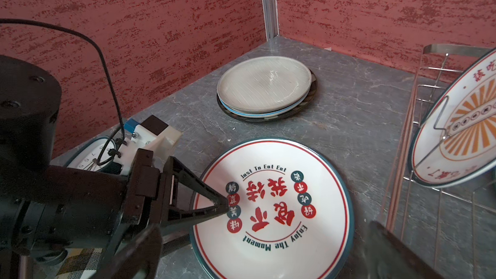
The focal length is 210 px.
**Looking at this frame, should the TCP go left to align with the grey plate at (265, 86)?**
No

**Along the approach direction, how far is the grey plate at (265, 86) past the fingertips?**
About 15 in.

